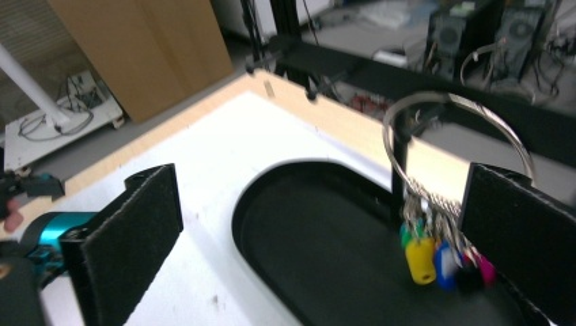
Report the depth value at point (x=209, y=78).
Answer:
about 194.1 centimeters
Which sits in front relative to the camera, point (x=205, y=101) or point (x=122, y=162)?
Answer:
point (x=122, y=162)
Along the viewing direction, how far away is point (x=222, y=21)?
Answer:
about 229.4 centimeters
Tell me whether point (x=294, y=31) is closer to the camera than point (x=160, y=284). Write 1 for yes and 0 for no.
Answer:
0
How far is point (x=506, y=163) from me, looking through this camera?
Answer:
about 111.2 centimeters
